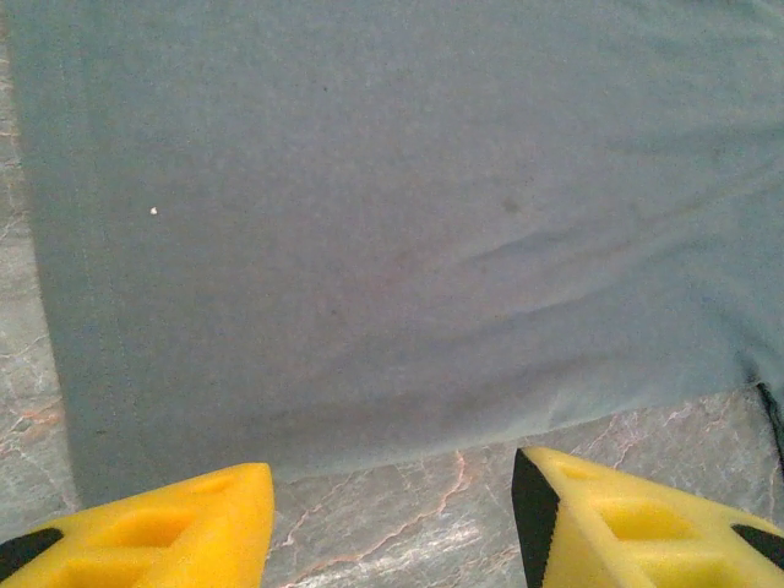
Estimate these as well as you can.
How far left or right, up or down, and forward or back must the fingertips move to reach the grey cloth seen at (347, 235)? Answer in a sentence.
Answer:
The displacement from the fingertips to the grey cloth in the end-effector frame is 20 mm left, 3 mm up and 133 mm forward.
